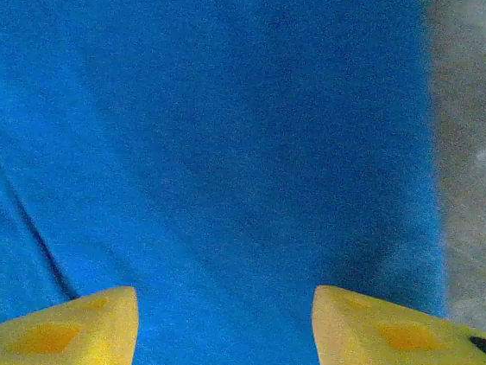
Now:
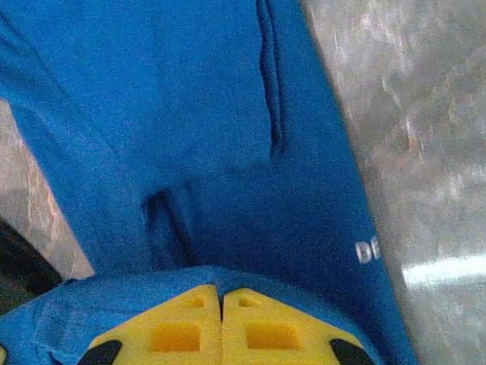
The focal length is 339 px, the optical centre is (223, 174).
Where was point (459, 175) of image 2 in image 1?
out of view
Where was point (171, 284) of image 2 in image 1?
moved
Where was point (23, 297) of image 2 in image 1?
out of view
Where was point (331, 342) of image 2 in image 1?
on the gripper
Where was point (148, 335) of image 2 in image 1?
on the gripper
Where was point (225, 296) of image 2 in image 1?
on the gripper
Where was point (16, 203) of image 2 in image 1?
out of view
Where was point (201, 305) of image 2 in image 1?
on the gripper
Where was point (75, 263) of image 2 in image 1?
out of view
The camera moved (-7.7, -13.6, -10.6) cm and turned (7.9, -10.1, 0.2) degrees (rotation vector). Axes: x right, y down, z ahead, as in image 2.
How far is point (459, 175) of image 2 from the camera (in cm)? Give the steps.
In image 1: out of view, so can't triangulate
Depth ≈ 13.3 cm
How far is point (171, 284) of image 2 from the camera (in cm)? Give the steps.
In image 1: it moved, so can't triangulate
Depth ≈ 11.7 cm
